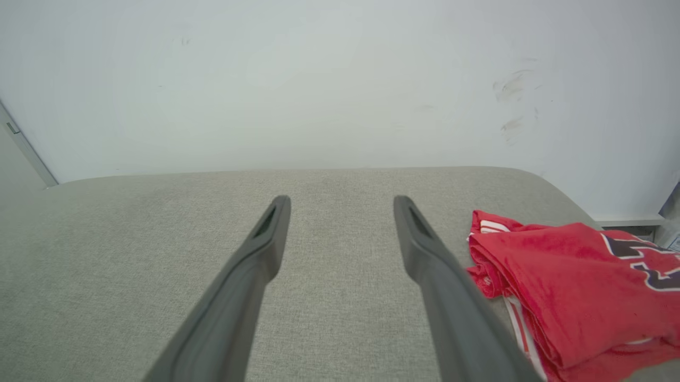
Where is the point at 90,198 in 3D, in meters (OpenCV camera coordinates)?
(-0.487, 0.023, 0.491)

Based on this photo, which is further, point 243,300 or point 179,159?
point 179,159

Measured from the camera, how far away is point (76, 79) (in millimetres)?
661

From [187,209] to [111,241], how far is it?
10.7 centimetres

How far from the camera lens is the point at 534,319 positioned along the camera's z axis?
0.695 ft

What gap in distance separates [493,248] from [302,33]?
55.2cm

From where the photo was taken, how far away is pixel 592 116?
0.591 meters

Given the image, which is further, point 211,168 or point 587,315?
point 211,168

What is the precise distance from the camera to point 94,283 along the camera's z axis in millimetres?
298

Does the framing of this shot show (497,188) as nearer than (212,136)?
Yes

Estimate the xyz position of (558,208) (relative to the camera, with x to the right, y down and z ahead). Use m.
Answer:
(0.329, 0.032, 0.376)

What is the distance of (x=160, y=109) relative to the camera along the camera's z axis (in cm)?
68.3

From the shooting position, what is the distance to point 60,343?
0.241 metres

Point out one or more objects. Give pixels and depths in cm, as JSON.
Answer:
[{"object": "garment", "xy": [574, 287], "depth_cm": 21.6}]

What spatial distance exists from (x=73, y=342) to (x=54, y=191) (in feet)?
1.634

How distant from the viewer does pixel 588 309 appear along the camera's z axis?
0.200 m

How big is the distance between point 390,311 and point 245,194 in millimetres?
306

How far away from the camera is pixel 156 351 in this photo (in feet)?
0.759
